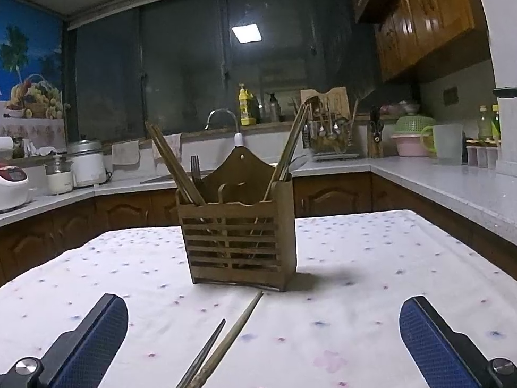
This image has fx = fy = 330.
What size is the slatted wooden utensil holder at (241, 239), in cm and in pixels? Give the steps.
Physical span ≈ 18.7 cm
Edge pixels: (233, 150), (239, 284)
Span in pixels = √((239 - 233)² + (284 - 150)²) = 134 px
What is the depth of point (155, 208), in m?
1.57
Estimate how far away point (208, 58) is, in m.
2.13
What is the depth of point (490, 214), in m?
0.43
